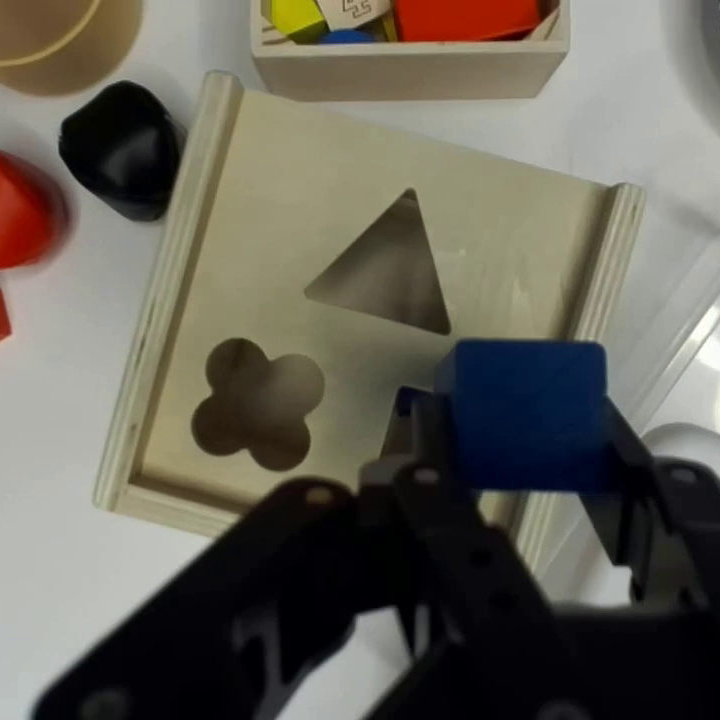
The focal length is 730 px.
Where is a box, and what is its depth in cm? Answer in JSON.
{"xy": [385, 71], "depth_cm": 32.2}
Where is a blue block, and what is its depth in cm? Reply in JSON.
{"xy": [518, 388], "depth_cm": 14.5}
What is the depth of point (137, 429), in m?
0.22
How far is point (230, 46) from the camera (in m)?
0.36
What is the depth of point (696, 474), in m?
0.13
